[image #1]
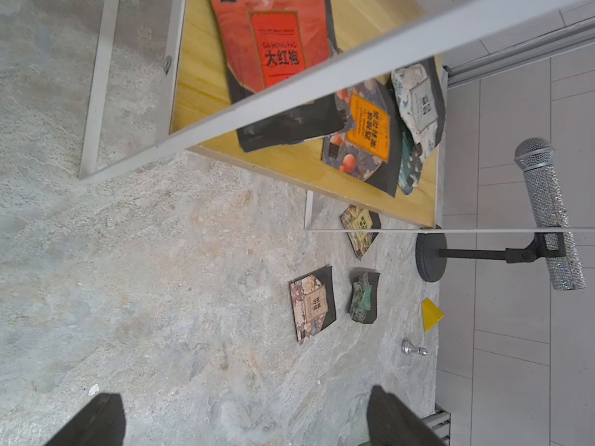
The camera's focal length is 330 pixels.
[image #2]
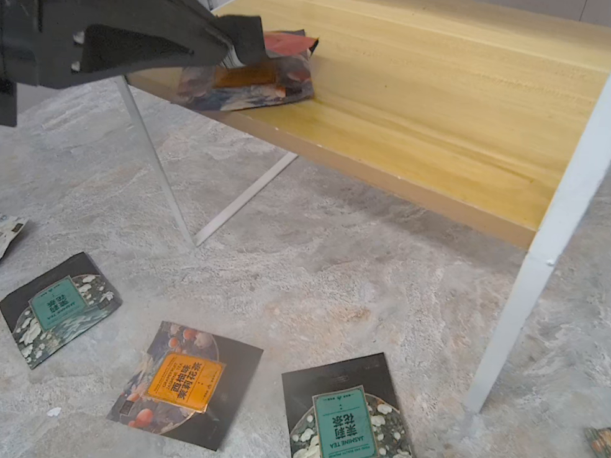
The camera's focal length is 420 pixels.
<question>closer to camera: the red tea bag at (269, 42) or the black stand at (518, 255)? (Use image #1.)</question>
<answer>The red tea bag is closest.</answer>
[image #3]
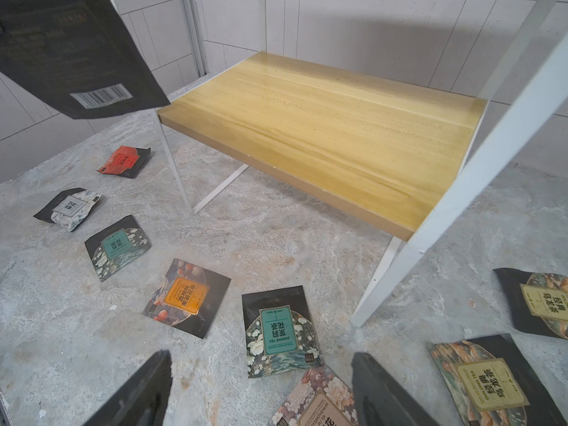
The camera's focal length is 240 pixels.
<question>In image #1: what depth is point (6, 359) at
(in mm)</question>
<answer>212 mm.</answer>
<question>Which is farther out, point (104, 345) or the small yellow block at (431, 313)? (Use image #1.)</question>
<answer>Farther: the small yellow block at (431, 313)</answer>
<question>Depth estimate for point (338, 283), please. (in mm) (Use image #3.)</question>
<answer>Point (338, 283) sits about 316 mm away.</answer>
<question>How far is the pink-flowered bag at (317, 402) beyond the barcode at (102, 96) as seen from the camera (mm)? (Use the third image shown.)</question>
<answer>Approximately 57 mm.</answer>
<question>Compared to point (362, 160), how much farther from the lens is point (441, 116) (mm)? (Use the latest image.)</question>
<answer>Something like 39 mm.</answer>
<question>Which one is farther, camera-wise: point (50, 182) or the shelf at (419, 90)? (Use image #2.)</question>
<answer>Point (50, 182), I'd say.</answer>
